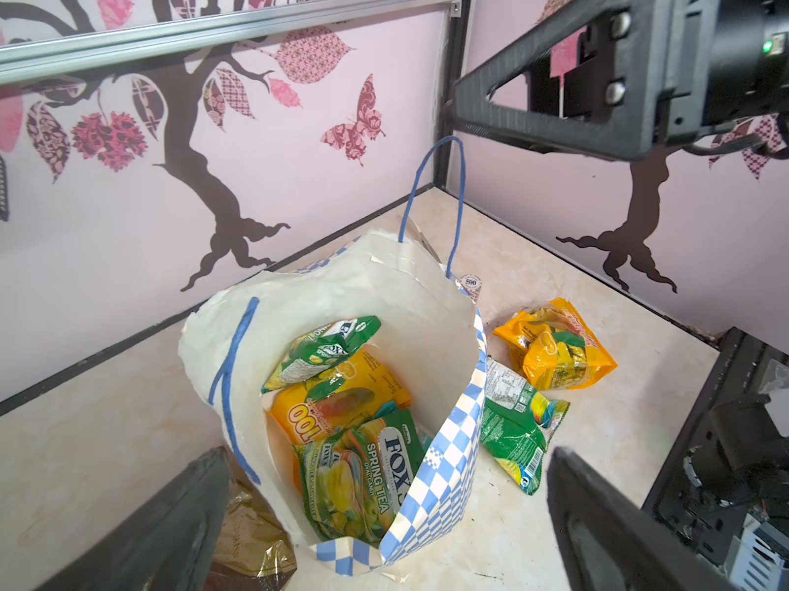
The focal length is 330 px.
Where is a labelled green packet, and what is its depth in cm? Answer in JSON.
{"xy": [324, 347], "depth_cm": 41.6}
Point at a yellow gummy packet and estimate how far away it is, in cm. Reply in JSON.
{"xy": [557, 353], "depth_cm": 50.0}
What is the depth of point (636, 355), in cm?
59.3
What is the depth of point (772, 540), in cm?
40.9
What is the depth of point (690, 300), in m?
0.669
